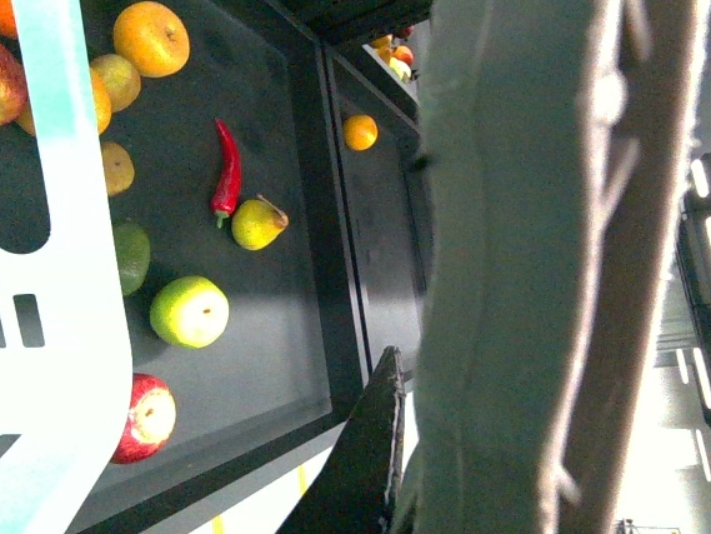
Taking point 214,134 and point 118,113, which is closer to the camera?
point 118,113

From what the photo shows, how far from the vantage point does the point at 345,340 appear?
32.91 inches

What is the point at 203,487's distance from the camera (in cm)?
51.6

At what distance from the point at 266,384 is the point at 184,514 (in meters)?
0.247

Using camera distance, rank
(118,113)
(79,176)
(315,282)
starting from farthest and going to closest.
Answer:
(315,282) > (118,113) > (79,176)

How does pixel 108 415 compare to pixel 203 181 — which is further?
pixel 203 181

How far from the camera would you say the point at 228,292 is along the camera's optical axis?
0.661m

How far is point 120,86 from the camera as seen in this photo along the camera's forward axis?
0.518 meters

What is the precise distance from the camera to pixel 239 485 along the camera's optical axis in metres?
0.531

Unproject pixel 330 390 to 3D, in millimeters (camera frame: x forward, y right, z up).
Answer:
(837, -41, -206)

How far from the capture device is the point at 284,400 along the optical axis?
726mm

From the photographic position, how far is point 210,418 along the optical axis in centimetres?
59.0

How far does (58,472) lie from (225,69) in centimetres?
68.6

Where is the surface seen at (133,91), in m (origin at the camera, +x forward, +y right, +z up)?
(0.540, -0.242, 0.190)

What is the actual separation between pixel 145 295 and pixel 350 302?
36.9 cm

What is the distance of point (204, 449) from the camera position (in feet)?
1.869

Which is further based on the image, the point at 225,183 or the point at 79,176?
the point at 225,183

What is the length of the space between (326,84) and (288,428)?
61.0 centimetres

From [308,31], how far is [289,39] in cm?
4.1

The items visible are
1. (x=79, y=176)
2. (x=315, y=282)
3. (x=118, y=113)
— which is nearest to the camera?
(x=79, y=176)

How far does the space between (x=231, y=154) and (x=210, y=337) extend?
0.928ft

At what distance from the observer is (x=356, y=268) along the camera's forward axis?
87.5 cm

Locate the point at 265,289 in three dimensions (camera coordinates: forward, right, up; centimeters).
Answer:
(73.9, -13.2, -3.3)
